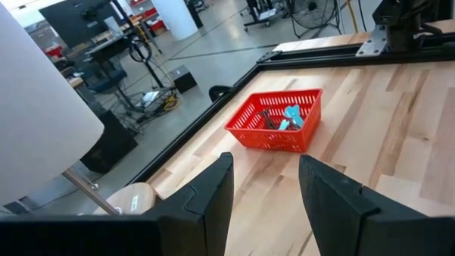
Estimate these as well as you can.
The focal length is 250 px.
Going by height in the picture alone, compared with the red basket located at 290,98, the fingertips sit lower.
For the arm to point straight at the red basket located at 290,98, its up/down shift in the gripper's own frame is 58 mm down.
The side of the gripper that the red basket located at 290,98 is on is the right.
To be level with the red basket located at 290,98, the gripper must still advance 346 mm.
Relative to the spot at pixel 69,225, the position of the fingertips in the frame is higher.
